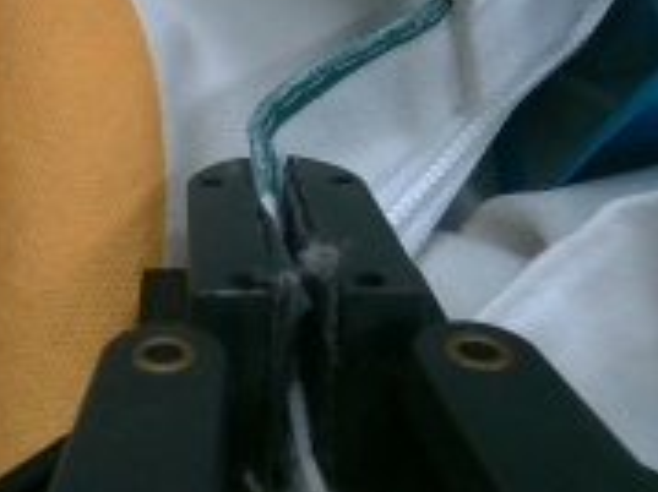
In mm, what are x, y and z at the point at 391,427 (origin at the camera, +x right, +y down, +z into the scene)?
(6, 17, 81)

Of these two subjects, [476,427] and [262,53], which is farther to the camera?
[262,53]

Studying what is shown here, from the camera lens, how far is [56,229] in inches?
3.79

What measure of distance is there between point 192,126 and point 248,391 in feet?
0.163

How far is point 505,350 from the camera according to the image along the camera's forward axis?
0.074 m

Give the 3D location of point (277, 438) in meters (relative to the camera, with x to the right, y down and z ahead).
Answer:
(-0.006, 0.020, 0.083)

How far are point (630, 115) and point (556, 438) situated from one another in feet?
0.226

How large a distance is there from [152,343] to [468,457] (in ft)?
0.093

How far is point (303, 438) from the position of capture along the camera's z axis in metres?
0.084

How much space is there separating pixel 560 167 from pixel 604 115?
1.4 centimetres

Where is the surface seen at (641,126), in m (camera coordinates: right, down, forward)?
(0.043, -0.017, 0.118)

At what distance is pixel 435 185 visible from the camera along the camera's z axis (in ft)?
0.386

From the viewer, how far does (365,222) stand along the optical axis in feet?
0.296

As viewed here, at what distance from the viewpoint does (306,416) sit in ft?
0.277

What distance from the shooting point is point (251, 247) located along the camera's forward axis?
0.085 m

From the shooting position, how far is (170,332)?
2.87 inches

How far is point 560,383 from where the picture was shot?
7.0cm

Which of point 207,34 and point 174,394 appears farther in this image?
point 207,34

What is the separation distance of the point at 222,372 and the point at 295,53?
0.060 metres

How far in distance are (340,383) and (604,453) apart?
0.025 meters
